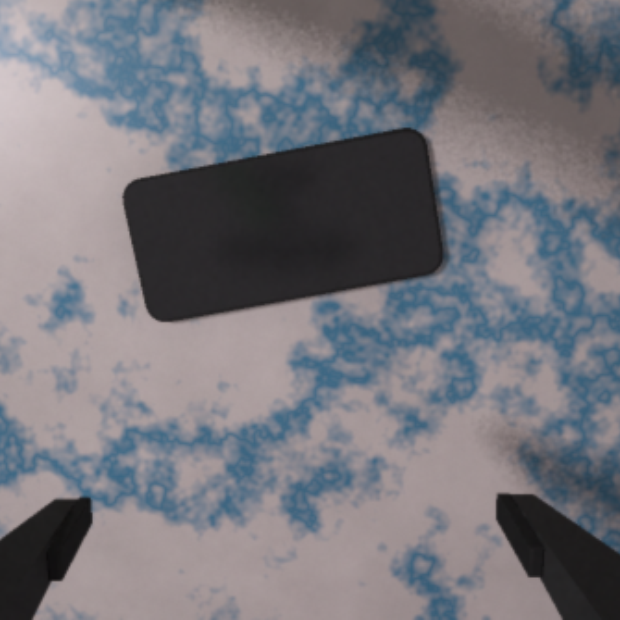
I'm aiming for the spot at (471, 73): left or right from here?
right
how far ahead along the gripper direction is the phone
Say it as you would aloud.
twenty-one centimetres
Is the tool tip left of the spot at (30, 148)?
no
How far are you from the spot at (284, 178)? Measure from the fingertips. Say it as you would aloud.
twenty-one centimetres
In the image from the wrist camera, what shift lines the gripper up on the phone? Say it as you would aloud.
zero centimetres to the left; three centimetres up
